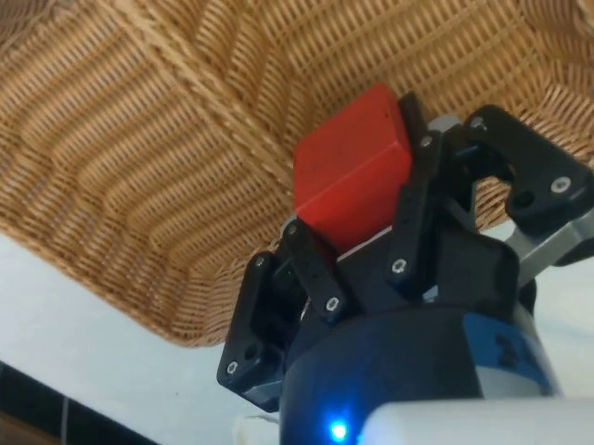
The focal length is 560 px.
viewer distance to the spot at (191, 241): 47.4 cm
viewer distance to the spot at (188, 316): 49.2 cm
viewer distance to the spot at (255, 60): 32.3 cm
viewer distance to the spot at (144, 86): 36.9 cm
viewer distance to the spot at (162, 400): 69.9 cm
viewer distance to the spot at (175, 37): 28.3 cm
